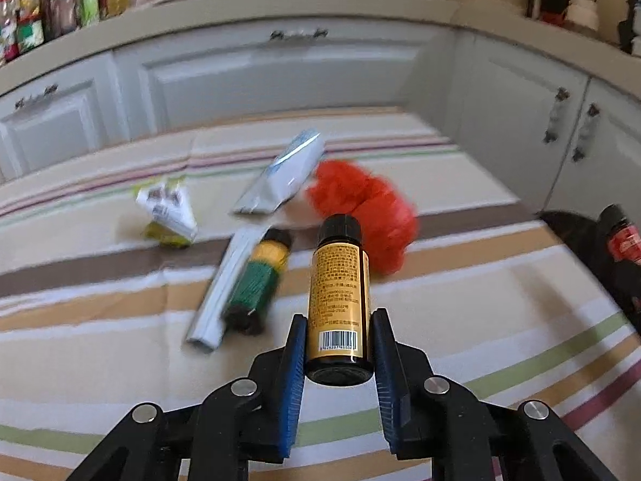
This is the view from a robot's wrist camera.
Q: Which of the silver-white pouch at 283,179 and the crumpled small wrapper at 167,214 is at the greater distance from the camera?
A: That would be the silver-white pouch.
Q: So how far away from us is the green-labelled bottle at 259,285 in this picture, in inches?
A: The green-labelled bottle at 259,285 sits about 6.7 in away.
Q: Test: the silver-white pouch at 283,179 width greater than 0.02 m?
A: Yep.
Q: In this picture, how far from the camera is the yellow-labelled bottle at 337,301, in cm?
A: About 11.3 cm from the camera.
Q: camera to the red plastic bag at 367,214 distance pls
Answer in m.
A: Estimated at 0.192 m.
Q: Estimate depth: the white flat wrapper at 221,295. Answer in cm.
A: The white flat wrapper at 221,295 sits about 17.2 cm away.
